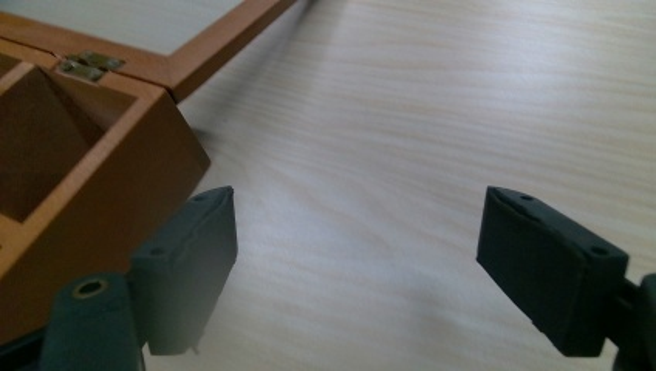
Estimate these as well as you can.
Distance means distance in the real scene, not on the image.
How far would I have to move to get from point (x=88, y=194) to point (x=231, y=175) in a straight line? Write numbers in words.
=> seven centimetres
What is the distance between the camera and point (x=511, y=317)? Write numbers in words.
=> thirteen centimetres
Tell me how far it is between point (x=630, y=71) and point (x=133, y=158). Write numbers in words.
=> twenty-five centimetres
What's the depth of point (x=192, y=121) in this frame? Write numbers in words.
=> nineteen centimetres
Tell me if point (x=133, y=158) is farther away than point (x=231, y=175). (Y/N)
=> N
